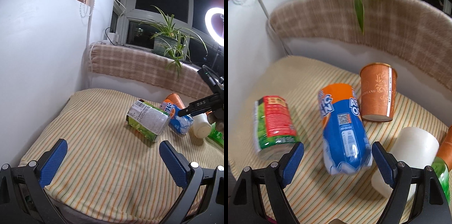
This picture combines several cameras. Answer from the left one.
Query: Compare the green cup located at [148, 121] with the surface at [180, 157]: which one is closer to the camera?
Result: The surface at [180, 157].
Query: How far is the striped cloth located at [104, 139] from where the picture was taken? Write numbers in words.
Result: Ten inches.
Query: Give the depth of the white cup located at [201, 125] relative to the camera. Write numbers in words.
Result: Eleven inches.
